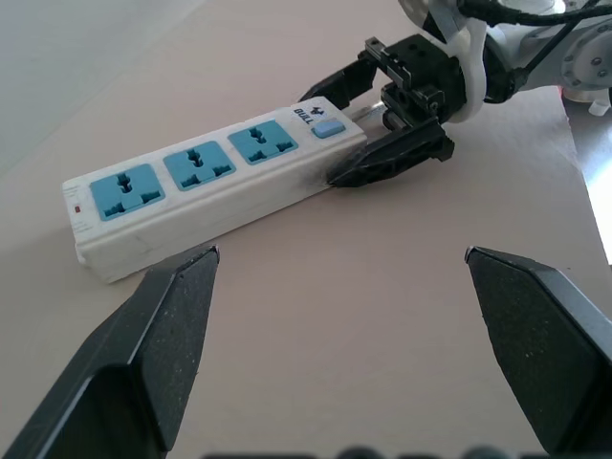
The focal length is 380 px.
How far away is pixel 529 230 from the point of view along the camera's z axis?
0.806 ft

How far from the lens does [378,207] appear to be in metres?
0.259

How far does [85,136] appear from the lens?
1.013ft

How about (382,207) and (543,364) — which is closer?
(543,364)

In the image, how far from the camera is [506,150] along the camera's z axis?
0.300 m

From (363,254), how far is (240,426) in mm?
117

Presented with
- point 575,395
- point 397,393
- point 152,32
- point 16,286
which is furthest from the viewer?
point 152,32

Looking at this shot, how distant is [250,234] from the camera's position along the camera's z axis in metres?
0.246

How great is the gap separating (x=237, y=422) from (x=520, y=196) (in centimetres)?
23.5

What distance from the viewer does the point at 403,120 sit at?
26.9 cm

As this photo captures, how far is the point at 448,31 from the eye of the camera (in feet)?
0.715

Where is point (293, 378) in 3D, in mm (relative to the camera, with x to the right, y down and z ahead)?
(-7, 72, 185)

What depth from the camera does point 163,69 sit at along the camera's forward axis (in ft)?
1.258

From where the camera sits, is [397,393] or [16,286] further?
[16,286]

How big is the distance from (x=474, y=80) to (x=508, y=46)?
0.040 m

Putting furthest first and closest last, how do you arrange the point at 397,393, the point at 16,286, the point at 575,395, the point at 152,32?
the point at 152,32 > the point at 16,286 > the point at 397,393 > the point at 575,395

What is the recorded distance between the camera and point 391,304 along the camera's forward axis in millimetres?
211

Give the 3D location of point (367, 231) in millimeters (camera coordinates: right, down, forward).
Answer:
(40, 1, 246)

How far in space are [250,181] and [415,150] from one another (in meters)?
0.104

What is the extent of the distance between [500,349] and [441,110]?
19.4 cm

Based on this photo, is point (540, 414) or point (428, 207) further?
point (428, 207)

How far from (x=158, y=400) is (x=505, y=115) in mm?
360

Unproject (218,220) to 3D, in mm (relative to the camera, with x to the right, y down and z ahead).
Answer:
(-53, -6, 227)
